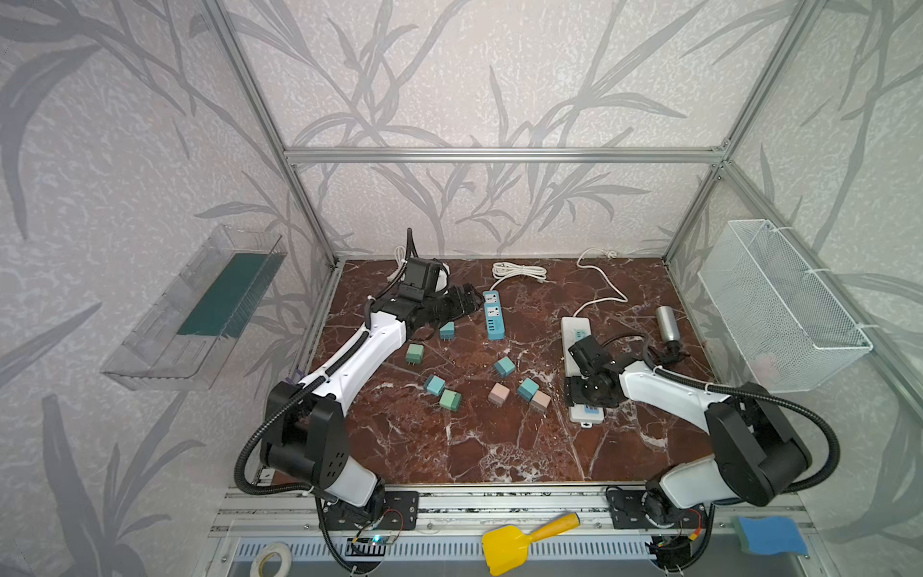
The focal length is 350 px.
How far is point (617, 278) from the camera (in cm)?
119.4
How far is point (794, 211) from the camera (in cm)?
79.0
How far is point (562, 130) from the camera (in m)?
0.95
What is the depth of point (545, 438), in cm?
85.6
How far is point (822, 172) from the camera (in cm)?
72.3
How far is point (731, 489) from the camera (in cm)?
47.7
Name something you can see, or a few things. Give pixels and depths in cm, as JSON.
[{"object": "teal plug adapter", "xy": [505, 366], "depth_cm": 95.9}, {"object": "white wire mesh basket", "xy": [795, 333], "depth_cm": 63.2}, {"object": "teal plug adapter", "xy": [529, 388], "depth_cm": 91.8}, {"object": "teal plug adapter", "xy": [435, 384], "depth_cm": 92.5}]
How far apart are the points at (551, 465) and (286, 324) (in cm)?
81.8
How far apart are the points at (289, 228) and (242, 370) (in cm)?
42.1
